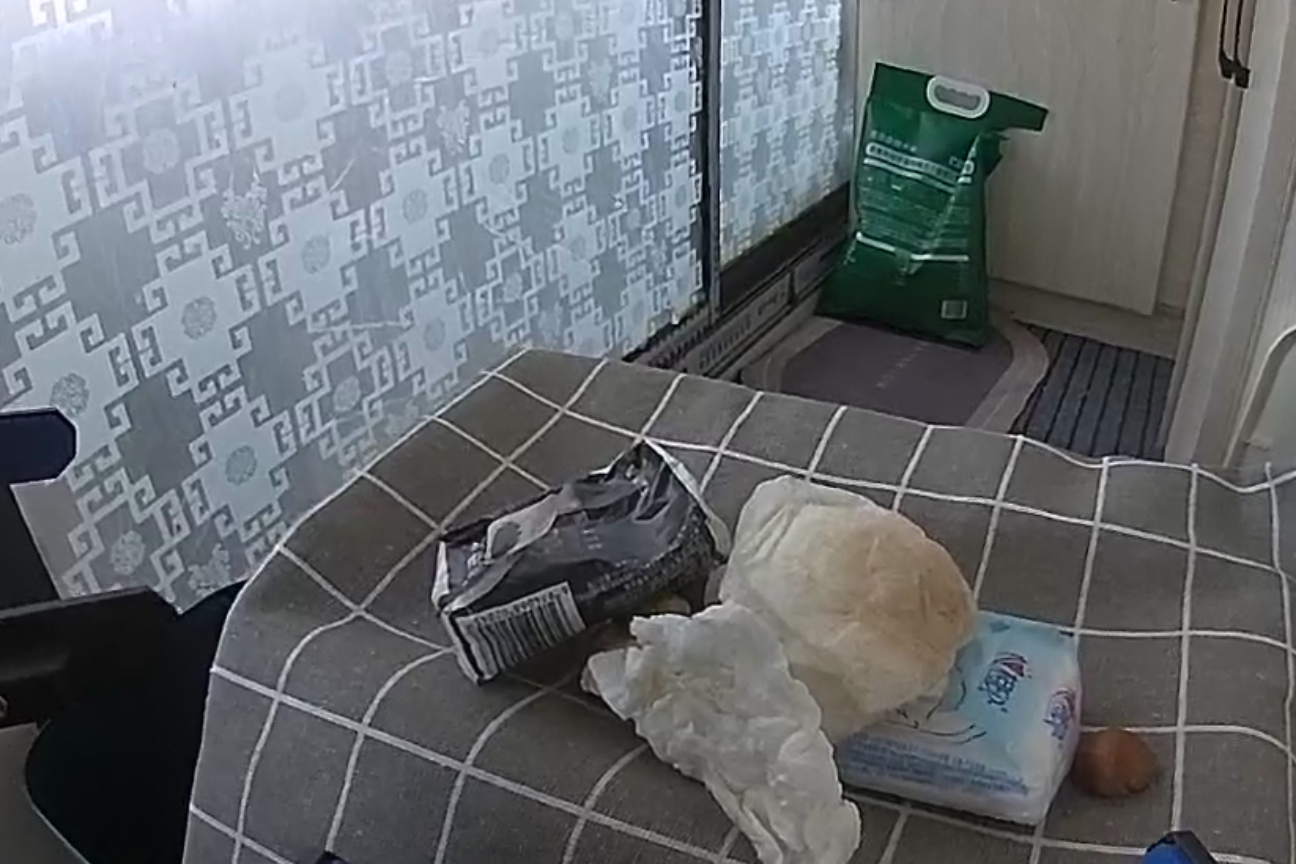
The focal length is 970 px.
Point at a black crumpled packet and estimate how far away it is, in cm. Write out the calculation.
Location: (577, 554)
Edges: (443, 626), (704, 507)
Apparent span = sqrt((704 - 443)^2 + (626 - 507)^2) = 287 px
Real span ≈ 7.1 cm
Depth = focal length * real span / apparent span = 970 * 7.1 / 287 = 24.0 cm
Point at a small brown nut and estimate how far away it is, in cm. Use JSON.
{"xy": [1114, 759], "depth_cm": 21.8}
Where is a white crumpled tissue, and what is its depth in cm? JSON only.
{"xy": [748, 738], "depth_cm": 19.5}
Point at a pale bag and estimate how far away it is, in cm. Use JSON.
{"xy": [849, 594], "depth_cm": 22.3}
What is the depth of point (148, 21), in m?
0.43
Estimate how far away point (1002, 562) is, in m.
0.29
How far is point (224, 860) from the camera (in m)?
0.23
